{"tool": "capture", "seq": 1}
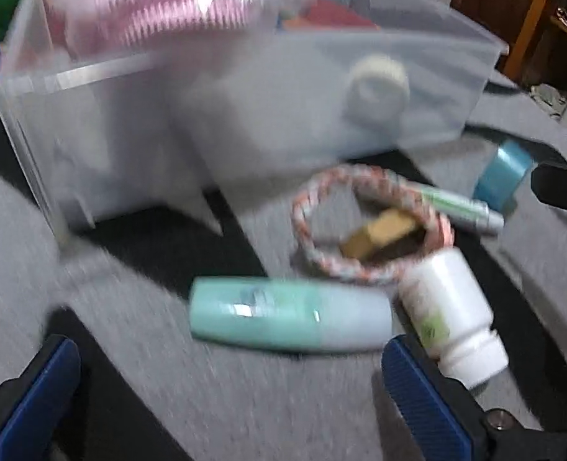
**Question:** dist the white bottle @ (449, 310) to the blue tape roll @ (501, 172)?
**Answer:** 9.6 cm

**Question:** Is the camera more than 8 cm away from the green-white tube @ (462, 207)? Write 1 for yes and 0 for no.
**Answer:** 1

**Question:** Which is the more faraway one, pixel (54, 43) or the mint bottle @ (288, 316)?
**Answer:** pixel (54, 43)

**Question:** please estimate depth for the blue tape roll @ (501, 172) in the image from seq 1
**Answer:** 17.5 cm

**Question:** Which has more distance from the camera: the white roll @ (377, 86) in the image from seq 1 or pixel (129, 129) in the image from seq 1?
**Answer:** the white roll @ (377, 86) in the image from seq 1

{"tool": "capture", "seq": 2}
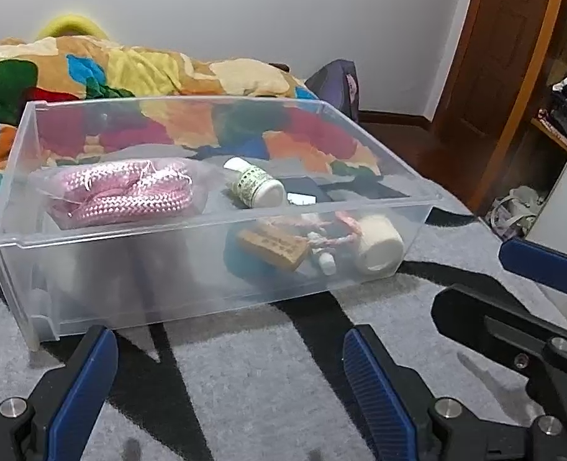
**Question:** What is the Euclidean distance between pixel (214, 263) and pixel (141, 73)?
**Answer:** 72.1 cm

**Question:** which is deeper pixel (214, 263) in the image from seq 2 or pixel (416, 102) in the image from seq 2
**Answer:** pixel (416, 102) in the image from seq 2

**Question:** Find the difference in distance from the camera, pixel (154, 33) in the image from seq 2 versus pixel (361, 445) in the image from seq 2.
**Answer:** 128.2 cm

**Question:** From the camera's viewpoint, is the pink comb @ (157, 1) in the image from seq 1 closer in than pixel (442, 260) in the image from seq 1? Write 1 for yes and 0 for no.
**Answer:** 1

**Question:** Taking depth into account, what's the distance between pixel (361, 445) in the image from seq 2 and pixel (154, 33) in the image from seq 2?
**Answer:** 171.6 cm

